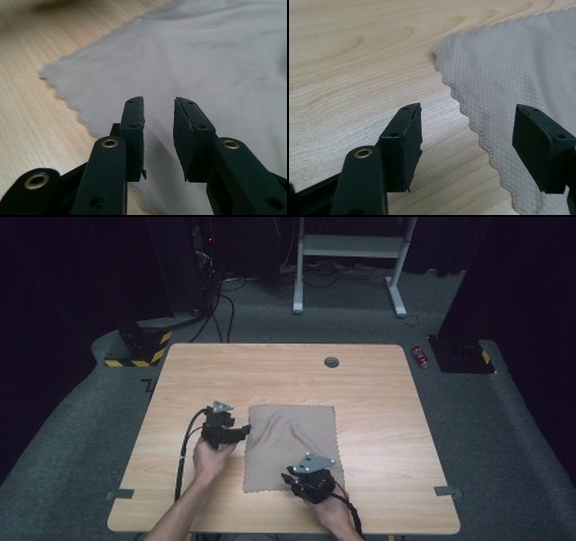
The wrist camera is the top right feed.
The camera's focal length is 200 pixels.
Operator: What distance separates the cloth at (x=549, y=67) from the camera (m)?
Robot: 0.161 meters
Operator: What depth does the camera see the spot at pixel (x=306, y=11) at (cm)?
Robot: 16.9 centimeters
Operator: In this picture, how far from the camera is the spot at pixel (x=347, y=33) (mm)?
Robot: 162 millimeters
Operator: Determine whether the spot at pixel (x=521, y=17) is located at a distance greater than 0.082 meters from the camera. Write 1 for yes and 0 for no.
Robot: 1
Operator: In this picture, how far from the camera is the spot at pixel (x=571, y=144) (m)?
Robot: 0.063 meters
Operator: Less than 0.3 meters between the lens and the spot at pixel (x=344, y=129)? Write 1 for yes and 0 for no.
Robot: 1
